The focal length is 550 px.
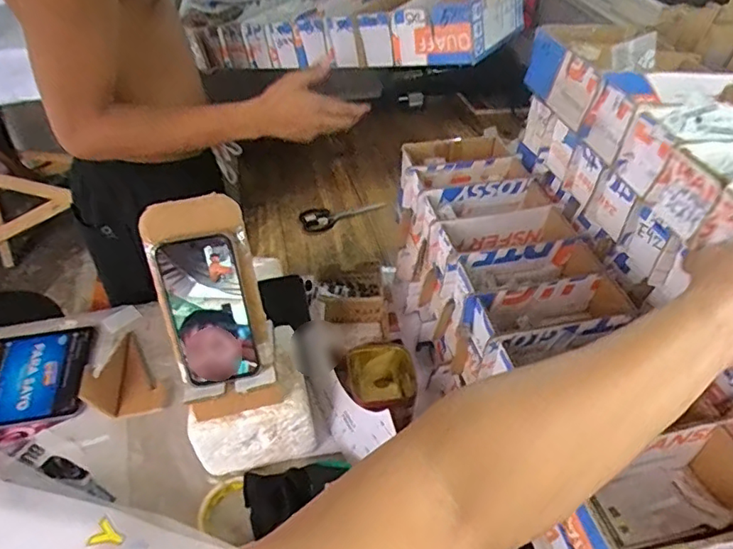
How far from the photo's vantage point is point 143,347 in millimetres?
879

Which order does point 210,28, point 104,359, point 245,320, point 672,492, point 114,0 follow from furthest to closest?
point 210,28, point 104,359, point 114,0, point 245,320, point 672,492

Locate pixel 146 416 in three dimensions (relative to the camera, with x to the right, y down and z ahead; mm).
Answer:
(-311, 202, 779)

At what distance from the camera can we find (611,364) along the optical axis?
1.131 feet

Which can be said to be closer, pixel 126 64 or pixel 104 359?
pixel 126 64

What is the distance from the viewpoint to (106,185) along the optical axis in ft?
3.05

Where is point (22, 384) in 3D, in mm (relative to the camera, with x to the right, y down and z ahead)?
(-511, 163, 815)

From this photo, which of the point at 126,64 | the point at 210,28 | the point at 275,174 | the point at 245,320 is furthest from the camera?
the point at 275,174

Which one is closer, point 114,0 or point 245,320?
point 245,320

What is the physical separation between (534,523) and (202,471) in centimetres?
50.9

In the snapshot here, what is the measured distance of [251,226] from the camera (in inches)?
44.46

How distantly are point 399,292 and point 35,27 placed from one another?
62.6 centimetres

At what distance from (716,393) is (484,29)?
0.51 m

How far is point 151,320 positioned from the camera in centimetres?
91.0

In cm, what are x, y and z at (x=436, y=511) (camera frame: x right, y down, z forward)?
(3.5, 11.9, 27.6)

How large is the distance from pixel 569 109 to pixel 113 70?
58.4 cm

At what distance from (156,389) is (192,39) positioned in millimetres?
659

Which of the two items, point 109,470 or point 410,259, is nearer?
point 109,470

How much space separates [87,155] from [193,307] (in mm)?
368

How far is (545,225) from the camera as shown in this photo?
0.75 m

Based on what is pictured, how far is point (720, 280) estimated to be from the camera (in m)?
0.37

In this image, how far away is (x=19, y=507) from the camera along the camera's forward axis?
0.66 m

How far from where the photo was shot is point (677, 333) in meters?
0.35
